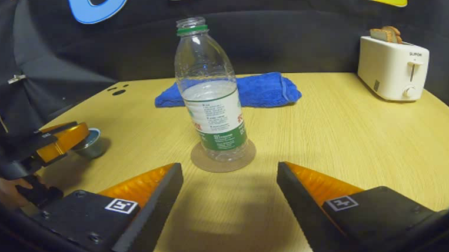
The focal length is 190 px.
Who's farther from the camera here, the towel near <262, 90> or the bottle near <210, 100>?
towel
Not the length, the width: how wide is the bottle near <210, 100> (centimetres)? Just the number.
6.5
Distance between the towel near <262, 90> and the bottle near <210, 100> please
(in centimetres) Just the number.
26.7
